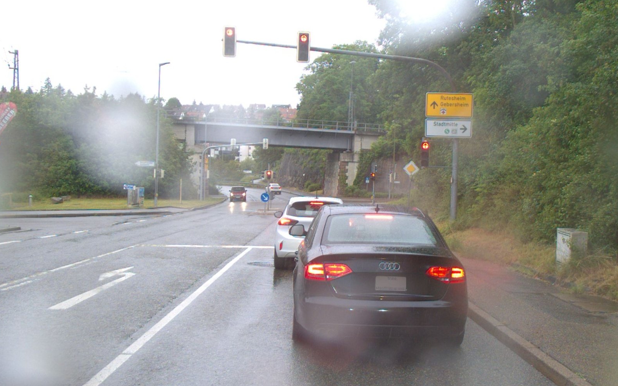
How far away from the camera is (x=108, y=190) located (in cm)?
6090

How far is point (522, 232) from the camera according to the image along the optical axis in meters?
15.9

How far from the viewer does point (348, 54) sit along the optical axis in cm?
2126

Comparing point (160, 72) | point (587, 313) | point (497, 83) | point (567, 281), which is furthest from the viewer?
point (160, 72)

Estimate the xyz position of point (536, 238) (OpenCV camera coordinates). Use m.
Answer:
(5.32, 1.01, 14.50)

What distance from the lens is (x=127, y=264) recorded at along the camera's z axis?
13.2 metres

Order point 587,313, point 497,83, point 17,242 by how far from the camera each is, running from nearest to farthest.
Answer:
point 587,313
point 17,242
point 497,83

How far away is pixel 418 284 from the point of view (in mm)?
5660

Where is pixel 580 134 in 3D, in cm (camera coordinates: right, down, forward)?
(559, -114, 1274)

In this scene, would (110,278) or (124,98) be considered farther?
(124,98)

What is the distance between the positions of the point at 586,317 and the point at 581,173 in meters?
5.26

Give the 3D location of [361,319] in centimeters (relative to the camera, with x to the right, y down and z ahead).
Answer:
(48, 109, 566)

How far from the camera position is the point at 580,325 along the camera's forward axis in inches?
278

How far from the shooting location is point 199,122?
3014 inches

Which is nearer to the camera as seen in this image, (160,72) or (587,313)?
(587,313)

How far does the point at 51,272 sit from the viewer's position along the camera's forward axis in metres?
12.0

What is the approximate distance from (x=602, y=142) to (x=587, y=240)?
1993 mm

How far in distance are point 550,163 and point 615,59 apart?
244 cm

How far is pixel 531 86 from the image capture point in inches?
802

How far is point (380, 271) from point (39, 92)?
225 ft

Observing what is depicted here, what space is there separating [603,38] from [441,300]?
9.61 m

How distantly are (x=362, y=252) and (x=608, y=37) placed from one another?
979cm

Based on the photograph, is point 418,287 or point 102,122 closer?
point 418,287
